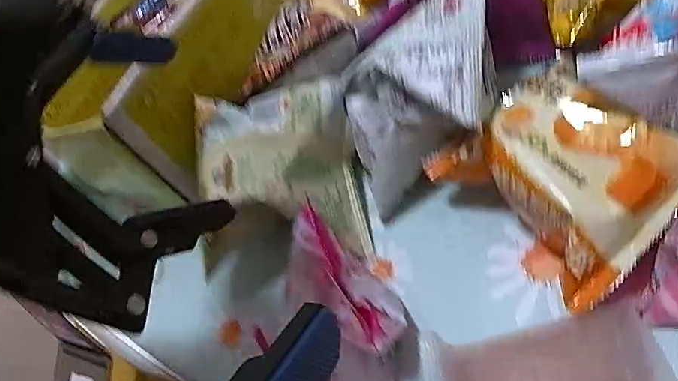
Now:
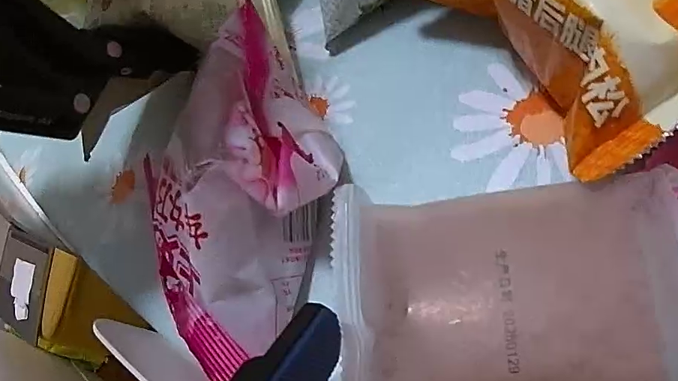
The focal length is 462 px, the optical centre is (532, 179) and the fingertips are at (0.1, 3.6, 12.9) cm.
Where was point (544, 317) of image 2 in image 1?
out of view
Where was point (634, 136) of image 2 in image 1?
[604, 279]
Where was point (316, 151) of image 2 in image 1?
[388, 308]
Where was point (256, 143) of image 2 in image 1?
[353, 313]
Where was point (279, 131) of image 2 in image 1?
[364, 302]
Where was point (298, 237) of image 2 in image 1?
[386, 362]
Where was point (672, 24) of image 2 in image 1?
[619, 201]
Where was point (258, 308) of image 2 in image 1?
out of view
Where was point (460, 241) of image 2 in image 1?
[506, 363]
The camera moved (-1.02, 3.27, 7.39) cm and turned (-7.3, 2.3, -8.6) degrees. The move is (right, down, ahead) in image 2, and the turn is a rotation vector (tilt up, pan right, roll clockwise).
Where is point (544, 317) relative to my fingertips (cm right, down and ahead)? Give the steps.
In image 1: out of view, so can't triangulate
Estimated depth ≈ 10.5 cm
Right of the camera = (x − centre x) × depth ÷ focal length = (544 − 532) × 10.5 ÷ 462 = 0.3 cm
Down from the camera = (y − centre y) × depth ÷ focal length = (317 − 179) × 10.5 ÷ 462 = 3.1 cm
Offset = (right, down, depth) − fingertips = (0.3, 3.1, 10.5) − (0.1, 3.6, 12.9) = (0.2, -0.5, -2.4) cm
Is that point where the fingertips would close? maybe
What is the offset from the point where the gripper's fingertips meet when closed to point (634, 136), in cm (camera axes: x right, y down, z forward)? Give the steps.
In image 1: (604, 279)
Lens distortion: small
With the camera's turn undone = (604, 279) rotated by (7.3, -2.3, 8.6) degrees = (573, 227)
Parallax in y = 227 − 136 = 91 px
Pixels from centre = 227 − 179 = 48 px
Depth = (focal length × move down − pixels from centre × move ahead) ÷ parallax = (462 × 3.27 − 48 × 7.39) ÷ 91 = (1510.74 − 354.72) ÷ 91 = 1156.02 ÷ 91 = 12.7 cm
Right of the camera = (x − centre x) × depth ÷ focal length = (634 − 532) × 12.7 ÷ 462 = 2.8 cm
Down from the camera = (y − centre y) × depth ÷ focal length = (136 − 179) × 12.7 ÷ 462 = -1.2 cm
Offset = (right, down, depth) − fingertips = (2.8, -1.2, 12.7) − (0.1, 3.6, 12.9) = (2.7, -4.8, -0.2) cm
Is that point where the fingertips would close? no
